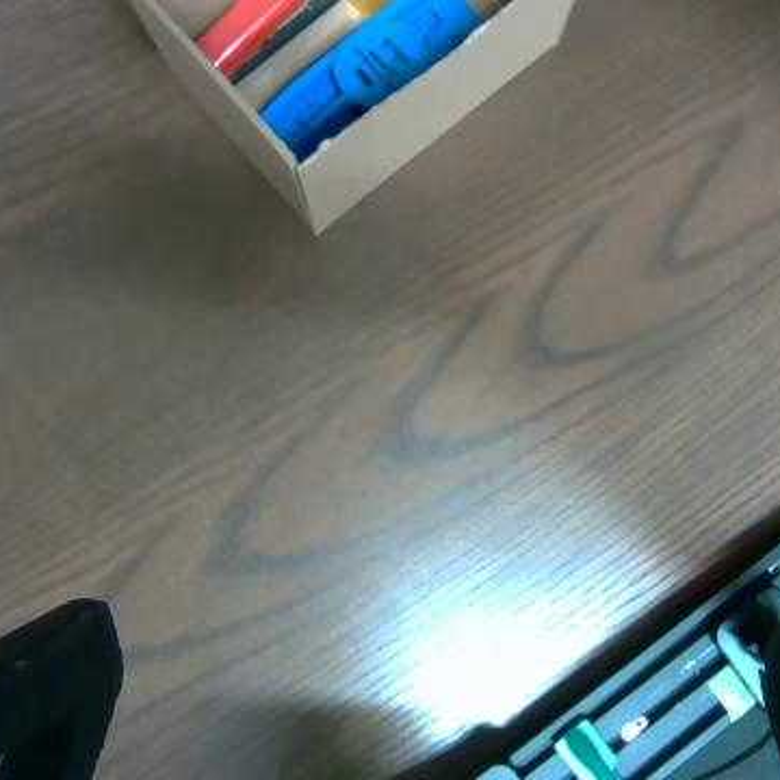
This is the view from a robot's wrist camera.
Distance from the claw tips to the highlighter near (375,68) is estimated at 364 mm.
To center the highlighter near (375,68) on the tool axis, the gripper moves 34 mm left and 62 mm up.
